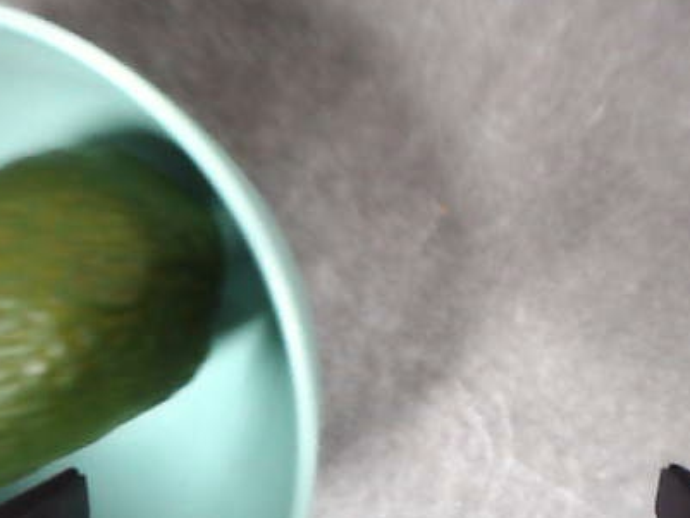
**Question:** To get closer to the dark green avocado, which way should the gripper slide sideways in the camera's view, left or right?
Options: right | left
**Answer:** left

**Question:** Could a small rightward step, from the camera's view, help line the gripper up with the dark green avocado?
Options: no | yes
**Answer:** no

